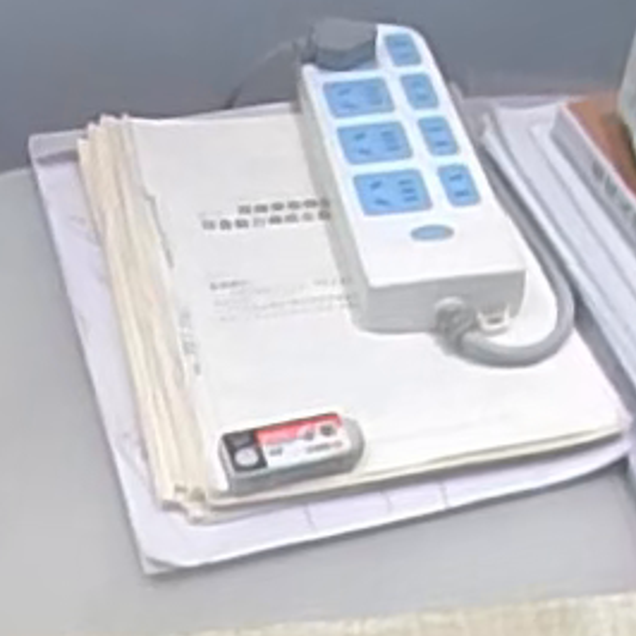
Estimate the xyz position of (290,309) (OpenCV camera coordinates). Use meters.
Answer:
(-0.013, -0.004, 0.628)

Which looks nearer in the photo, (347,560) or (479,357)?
(347,560)

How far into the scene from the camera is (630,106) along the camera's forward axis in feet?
2.100

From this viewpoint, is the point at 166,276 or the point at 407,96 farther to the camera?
the point at 407,96

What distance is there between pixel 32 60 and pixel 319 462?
54.6cm

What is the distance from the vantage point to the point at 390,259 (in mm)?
619

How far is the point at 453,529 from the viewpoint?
55.1 centimetres

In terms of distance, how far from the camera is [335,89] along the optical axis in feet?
2.346

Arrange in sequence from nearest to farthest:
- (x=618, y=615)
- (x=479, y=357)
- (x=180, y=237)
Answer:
(x=618, y=615) → (x=479, y=357) → (x=180, y=237)

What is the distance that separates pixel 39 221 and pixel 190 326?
11.4 cm

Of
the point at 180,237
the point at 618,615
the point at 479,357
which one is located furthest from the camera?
the point at 180,237

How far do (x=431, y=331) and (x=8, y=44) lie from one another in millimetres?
504

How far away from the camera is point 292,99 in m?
0.747

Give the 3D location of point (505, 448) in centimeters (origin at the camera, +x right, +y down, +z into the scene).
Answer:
(7.9, 5.5, 56.3)

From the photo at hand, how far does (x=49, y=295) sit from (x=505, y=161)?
0.246 metres

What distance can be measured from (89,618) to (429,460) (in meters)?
0.152

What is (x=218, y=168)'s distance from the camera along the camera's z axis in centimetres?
69.7

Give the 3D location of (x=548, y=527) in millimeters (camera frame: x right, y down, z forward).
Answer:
(96, 87, 555)

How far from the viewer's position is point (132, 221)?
0.658 metres

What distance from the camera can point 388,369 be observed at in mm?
587

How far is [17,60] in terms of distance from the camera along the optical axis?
991 mm

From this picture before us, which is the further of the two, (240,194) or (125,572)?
(240,194)

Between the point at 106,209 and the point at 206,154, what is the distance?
0.068 metres
